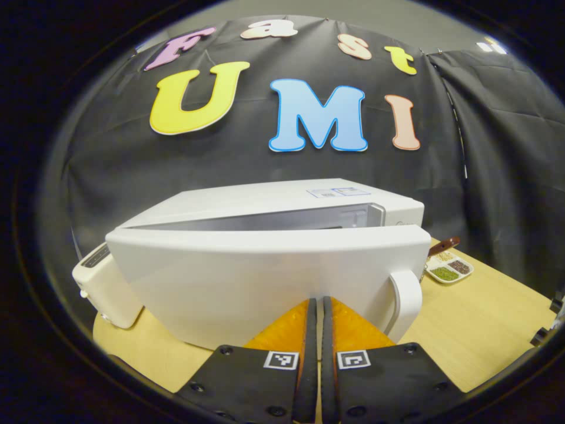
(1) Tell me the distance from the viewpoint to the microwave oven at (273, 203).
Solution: About 24 cm
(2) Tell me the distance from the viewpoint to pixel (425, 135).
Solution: About 65 cm
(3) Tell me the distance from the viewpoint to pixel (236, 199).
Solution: About 27 cm
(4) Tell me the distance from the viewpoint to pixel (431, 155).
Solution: About 67 cm
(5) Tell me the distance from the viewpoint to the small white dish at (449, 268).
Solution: About 38 cm
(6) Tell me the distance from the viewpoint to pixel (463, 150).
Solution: About 67 cm
